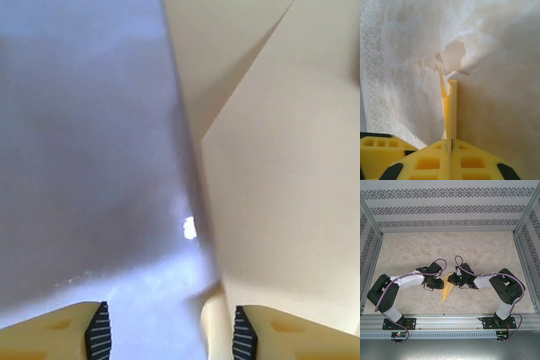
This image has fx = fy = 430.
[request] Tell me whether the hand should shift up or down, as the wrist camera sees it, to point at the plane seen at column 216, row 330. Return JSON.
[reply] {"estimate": "down"}
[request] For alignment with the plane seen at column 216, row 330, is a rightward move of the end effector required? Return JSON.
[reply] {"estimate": true}
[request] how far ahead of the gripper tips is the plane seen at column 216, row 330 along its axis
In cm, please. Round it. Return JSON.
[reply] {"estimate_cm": 2}
